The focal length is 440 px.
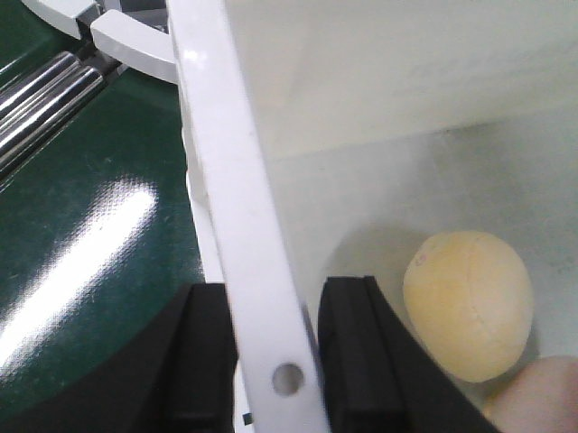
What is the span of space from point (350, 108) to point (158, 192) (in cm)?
21.3

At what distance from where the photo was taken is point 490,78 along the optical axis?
293 mm

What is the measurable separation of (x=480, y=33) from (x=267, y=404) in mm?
221

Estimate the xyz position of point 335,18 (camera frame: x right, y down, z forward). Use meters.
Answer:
(0.024, -0.076, 0.191)

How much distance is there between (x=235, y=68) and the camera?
109 mm

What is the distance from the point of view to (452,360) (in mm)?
239

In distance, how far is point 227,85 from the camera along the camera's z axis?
0.107 m

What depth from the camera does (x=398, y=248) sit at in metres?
0.330

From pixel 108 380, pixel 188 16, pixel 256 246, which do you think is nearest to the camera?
pixel 108 380

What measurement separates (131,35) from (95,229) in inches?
7.69

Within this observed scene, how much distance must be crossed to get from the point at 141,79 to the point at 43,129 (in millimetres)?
108

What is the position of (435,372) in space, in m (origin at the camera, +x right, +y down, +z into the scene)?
(0.026, 0.029, 0.074)

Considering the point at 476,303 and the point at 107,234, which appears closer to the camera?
the point at 476,303

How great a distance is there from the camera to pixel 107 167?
1.402ft

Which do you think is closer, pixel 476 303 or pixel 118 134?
pixel 476 303

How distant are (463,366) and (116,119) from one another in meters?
0.376

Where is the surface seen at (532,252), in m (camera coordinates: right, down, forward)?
(0.193, 0.043, 0.340)

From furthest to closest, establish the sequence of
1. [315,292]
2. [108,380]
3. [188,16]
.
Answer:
1. [315,292]
2. [188,16]
3. [108,380]

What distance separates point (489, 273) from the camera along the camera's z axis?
0.240m

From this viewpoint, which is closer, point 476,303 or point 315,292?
point 476,303

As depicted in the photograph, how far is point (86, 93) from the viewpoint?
1.492ft

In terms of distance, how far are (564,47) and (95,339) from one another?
0.387 metres

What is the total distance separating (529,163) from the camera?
0.372 metres
